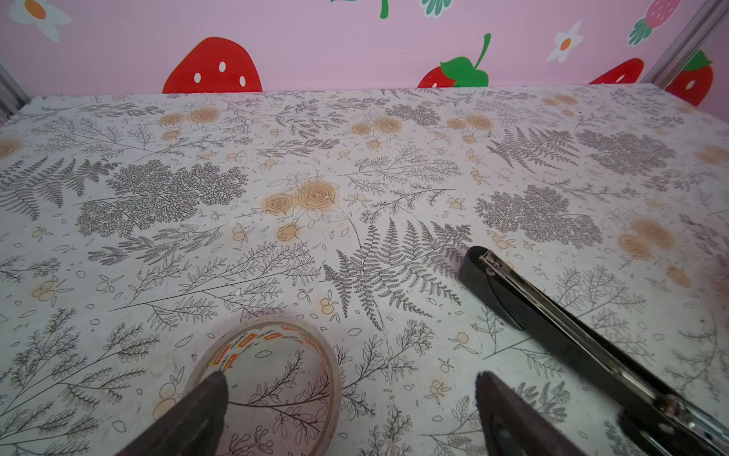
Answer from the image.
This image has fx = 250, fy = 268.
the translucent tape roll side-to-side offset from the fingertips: 6 centimetres to the left
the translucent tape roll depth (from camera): 18 centimetres
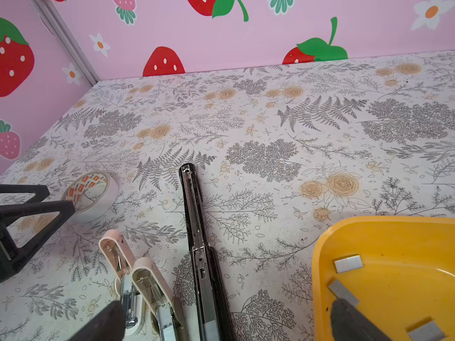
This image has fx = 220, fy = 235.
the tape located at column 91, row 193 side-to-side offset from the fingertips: 25 centimetres to the left
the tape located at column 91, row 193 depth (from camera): 41 centimetres
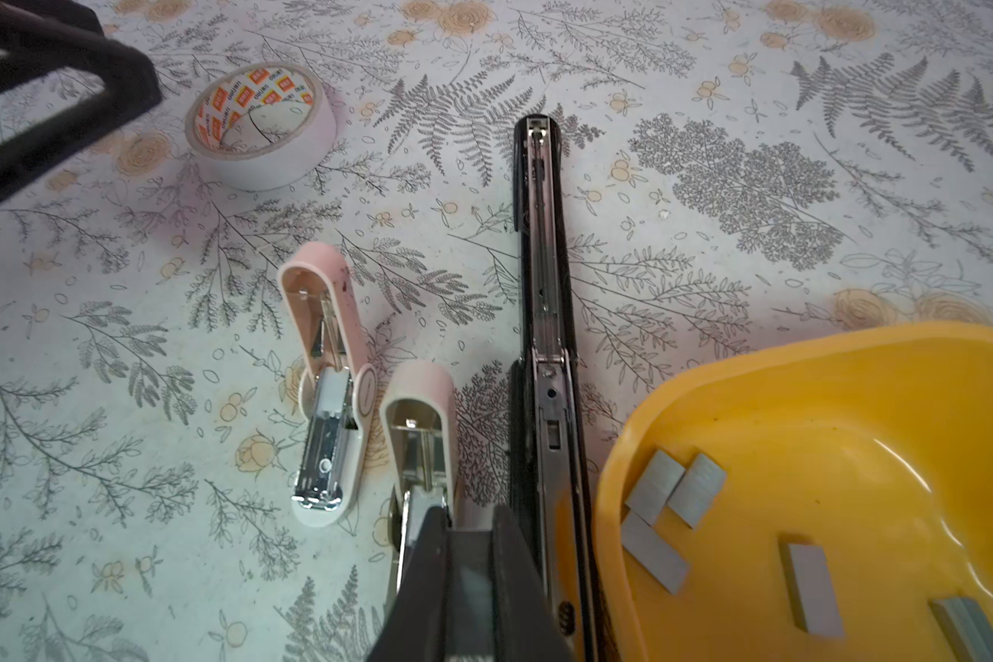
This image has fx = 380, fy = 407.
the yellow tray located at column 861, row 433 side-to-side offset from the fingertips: 17 centimetres to the right
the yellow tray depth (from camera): 17 centimetres
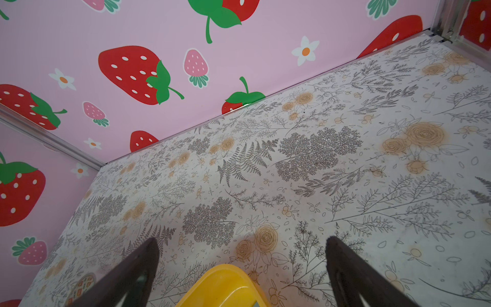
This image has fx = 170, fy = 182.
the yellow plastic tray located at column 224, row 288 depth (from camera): 24 centimetres
